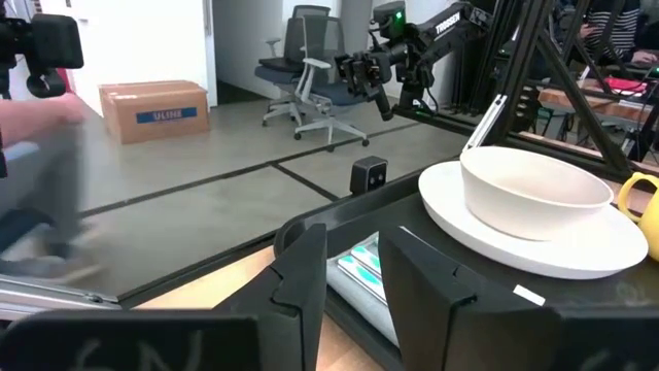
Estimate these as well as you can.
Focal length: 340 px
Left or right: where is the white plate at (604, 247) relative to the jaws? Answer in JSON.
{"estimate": "right"}
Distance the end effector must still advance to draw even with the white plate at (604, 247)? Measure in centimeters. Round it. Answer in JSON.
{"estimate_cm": 23}
